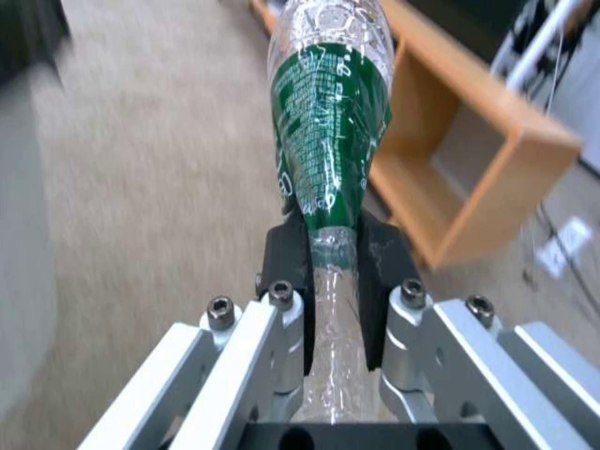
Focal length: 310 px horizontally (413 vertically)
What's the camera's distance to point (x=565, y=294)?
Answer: 114.0 centimeters
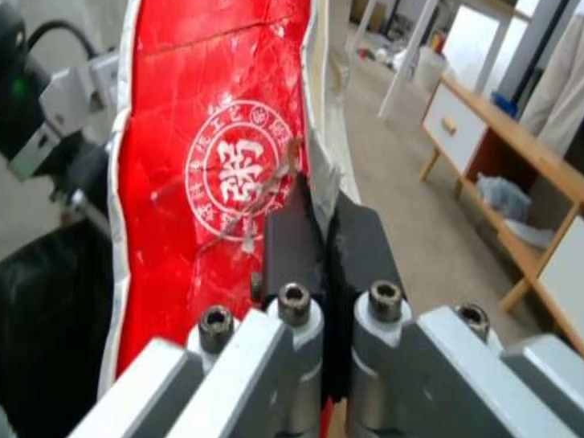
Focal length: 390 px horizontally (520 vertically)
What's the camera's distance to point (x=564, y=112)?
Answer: 197.3 centimeters
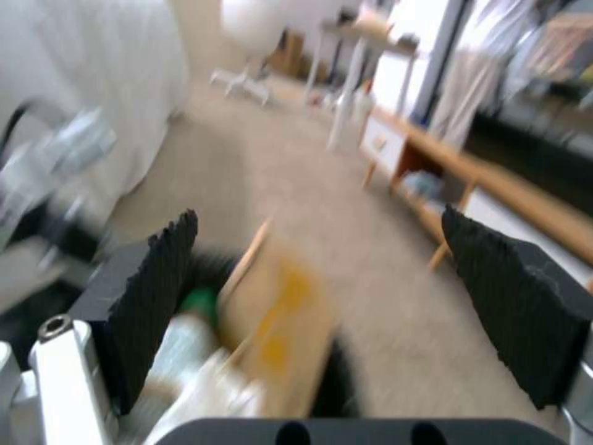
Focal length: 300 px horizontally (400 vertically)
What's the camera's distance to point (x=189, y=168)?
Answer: 141.5 centimeters
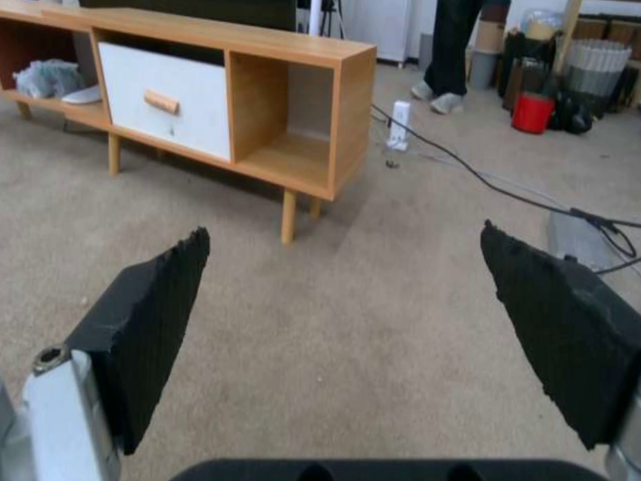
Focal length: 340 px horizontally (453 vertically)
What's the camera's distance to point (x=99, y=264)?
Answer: 82.1 centimeters
